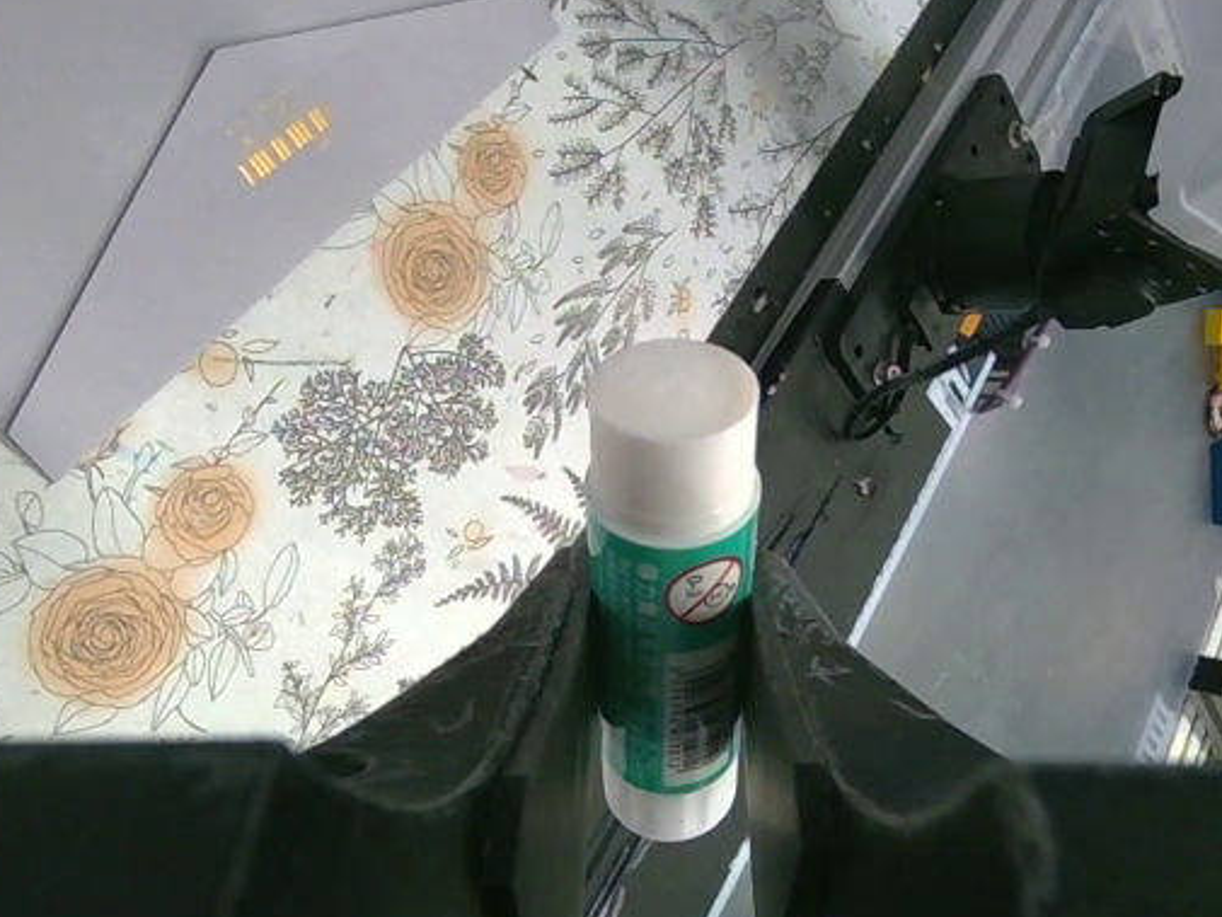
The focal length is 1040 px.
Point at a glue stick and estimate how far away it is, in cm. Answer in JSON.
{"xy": [669, 388], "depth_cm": 10.9}
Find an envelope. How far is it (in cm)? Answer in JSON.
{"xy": [49, 146], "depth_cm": 26.6}
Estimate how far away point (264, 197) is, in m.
0.304
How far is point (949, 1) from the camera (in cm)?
53.5
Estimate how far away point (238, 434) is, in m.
0.304
